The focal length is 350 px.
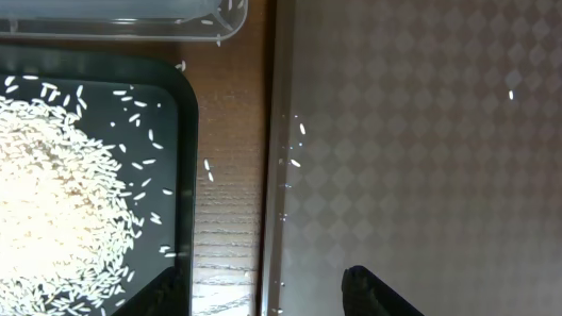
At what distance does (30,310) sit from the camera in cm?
18.6

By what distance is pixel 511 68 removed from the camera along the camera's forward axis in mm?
252

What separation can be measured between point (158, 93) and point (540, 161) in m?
0.28

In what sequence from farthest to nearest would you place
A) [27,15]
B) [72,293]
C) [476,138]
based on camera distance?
[476,138] → [72,293] → [27,15]

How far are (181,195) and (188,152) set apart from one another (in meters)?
0.03

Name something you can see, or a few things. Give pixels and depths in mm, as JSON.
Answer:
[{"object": "rice", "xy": [26, 215], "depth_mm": 180}, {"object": "brown serving tray", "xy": [430, 130], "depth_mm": 240}, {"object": "black tray", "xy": [185, 130], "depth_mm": 198}]

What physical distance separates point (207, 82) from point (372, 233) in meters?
0.15

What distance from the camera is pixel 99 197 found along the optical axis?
189 mm

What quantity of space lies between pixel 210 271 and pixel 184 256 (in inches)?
0.79

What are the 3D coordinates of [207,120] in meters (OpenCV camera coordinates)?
(-0.044, -0.022, 0.204)

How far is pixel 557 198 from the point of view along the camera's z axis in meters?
0.28

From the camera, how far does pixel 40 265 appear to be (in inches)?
7.25

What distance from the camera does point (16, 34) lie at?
170mm

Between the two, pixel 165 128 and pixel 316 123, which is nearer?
pixel 165 128

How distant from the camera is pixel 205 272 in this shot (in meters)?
0.21

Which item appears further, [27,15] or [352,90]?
[352,90]

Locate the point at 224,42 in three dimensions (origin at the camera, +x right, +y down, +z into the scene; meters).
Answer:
(-0.033, -0.068, 0.201)

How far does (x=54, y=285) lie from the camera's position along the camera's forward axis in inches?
7.38
